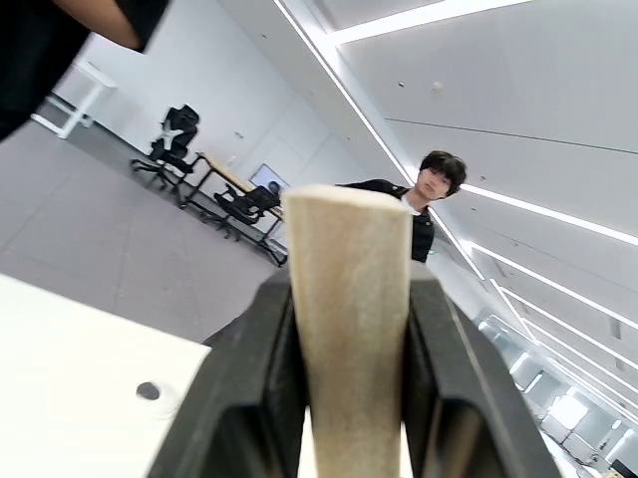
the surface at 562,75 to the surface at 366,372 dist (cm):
272.2
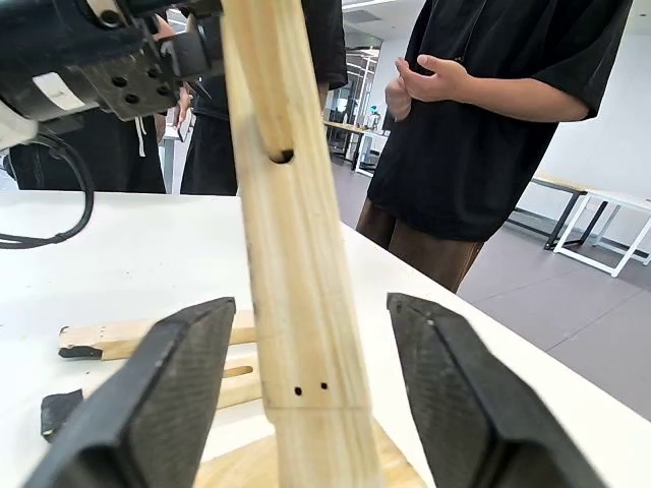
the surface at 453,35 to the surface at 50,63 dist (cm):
82.6
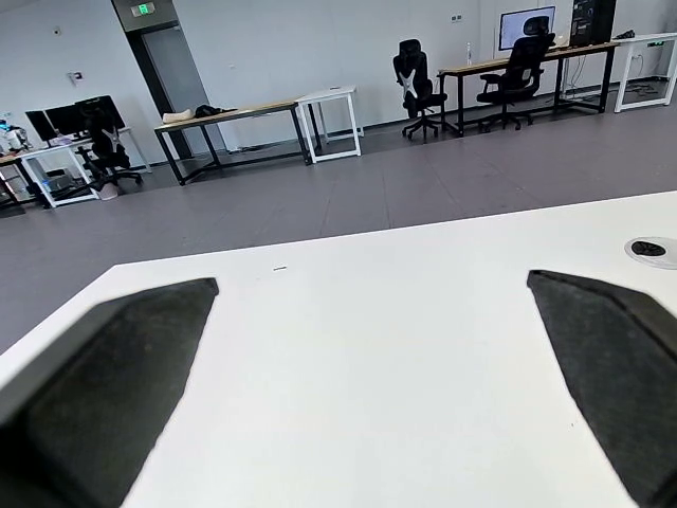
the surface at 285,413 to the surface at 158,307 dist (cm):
21.4
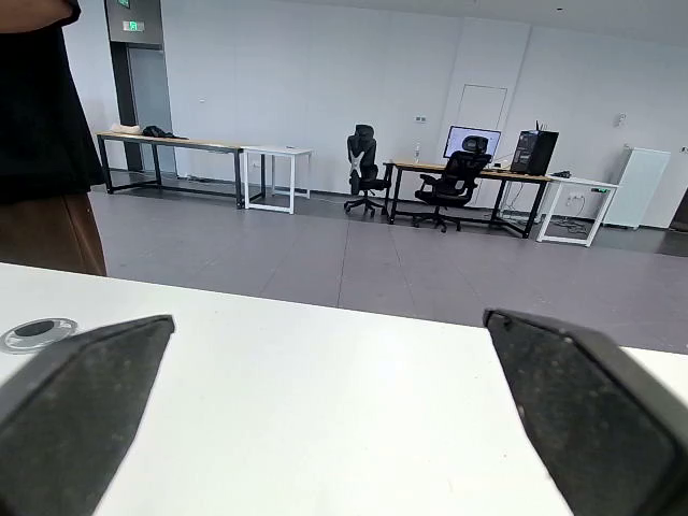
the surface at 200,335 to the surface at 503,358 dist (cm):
31.9
